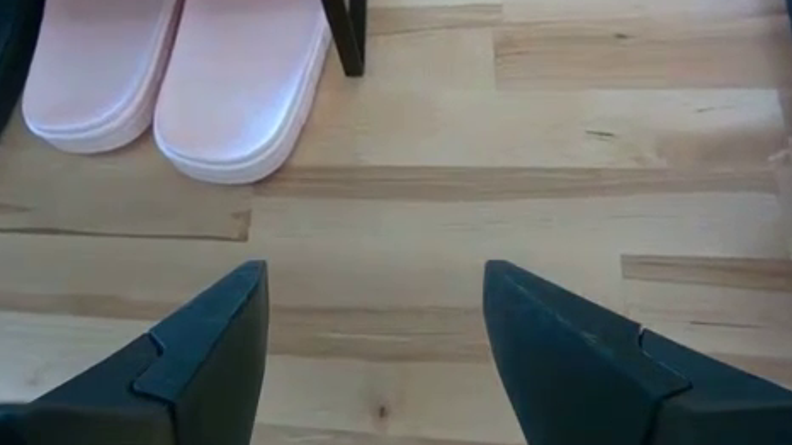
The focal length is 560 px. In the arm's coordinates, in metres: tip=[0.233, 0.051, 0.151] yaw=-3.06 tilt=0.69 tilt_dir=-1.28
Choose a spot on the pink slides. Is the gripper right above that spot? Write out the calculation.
Pink slides: pixel (184, 41)
Going straight down, the gripper lands at: (418, 335)
Error right in the picture ≈ -0.121 m
Error up in the picture ≈ 0.158 m
Picture right, in the arm's axes = (cos(yaw), sin(yaw)) = (cos(-3.06), sin(-3.06)) = (-0.997, -0.082)
Picture up, in the arm's axes = (-sin(yaw), cos(yaw)) = (0.082, -0.997)
Move = error right · picture right + error up · picture up = -0.121 · (-0.997, -0.082) + 0.158 · (0.082, -0.997) = (0.134, -0.148) m
New position = tip + move = (0.233, 0.051) + (0.134, -0.148) = (0.367, -0.097) m
Length of the move = √(0.134² + (-0.148)²) = 0.200 m
Lined up (within 0.02 m)? 0.200 ≥ 0.02, so no
